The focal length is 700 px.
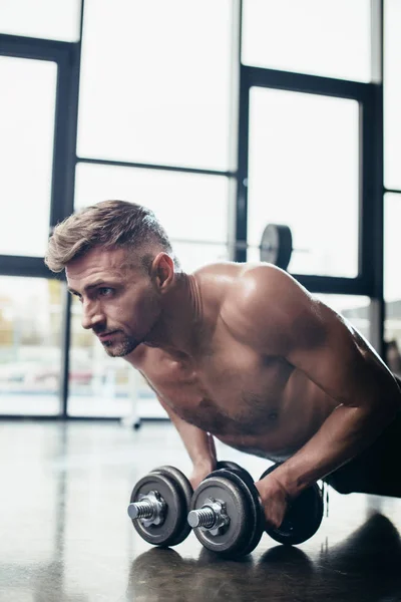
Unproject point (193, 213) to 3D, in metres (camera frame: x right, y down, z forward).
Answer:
(-0.04, -0.57, 4.52)

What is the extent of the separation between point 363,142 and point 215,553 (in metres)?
4.29

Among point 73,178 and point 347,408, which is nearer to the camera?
point 347,408

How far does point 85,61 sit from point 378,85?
2.11 meters

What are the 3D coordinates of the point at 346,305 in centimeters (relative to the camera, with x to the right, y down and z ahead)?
(102, 3, 489)

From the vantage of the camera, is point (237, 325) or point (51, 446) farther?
point (51, 446)

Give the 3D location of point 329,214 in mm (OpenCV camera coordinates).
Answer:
(901, -607, 4902)

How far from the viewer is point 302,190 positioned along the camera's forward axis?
483cm

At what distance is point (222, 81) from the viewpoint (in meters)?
4.72

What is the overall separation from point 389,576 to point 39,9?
13.7 ft

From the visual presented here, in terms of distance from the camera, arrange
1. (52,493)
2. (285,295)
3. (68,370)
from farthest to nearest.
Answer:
(68,370) > (52,493) > (285,295)

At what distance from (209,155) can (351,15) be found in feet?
5.24

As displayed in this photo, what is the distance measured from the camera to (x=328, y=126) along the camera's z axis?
5.00 meters

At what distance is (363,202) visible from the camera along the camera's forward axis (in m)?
4.97

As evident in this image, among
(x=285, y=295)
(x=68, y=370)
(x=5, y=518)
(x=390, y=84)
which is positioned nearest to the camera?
(x=285, y=295)

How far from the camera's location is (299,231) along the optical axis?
4789 millimetres

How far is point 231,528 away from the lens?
114 centimetres

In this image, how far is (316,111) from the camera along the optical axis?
4.99m

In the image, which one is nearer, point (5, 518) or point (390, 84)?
point (5, 518)

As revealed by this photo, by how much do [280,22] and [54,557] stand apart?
449 cm

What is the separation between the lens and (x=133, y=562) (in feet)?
3.85

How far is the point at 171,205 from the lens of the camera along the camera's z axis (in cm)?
447

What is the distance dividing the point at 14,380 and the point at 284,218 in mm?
2058
